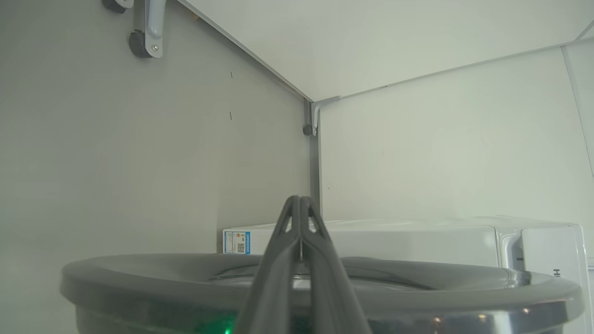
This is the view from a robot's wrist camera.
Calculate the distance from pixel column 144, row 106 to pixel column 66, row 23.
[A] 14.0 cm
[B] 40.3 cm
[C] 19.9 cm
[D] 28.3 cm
C
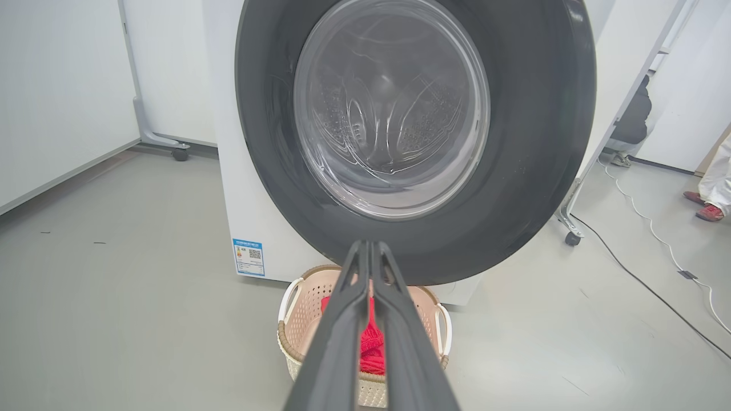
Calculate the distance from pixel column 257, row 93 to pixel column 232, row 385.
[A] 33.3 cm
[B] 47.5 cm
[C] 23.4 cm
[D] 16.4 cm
B
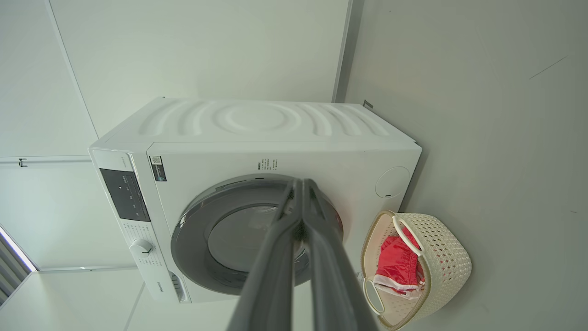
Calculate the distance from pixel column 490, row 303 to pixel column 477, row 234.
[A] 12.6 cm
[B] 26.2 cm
A
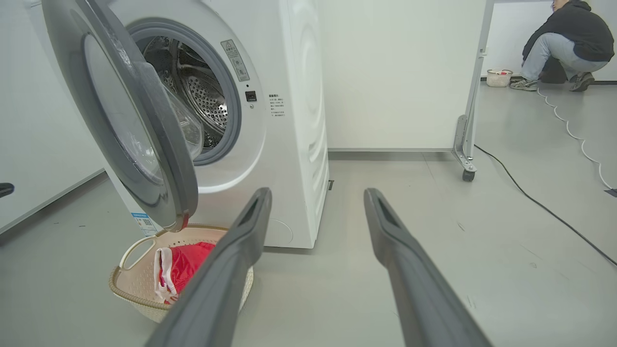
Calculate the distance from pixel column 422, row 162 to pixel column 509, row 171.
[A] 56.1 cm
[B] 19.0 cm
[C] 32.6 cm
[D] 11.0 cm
C
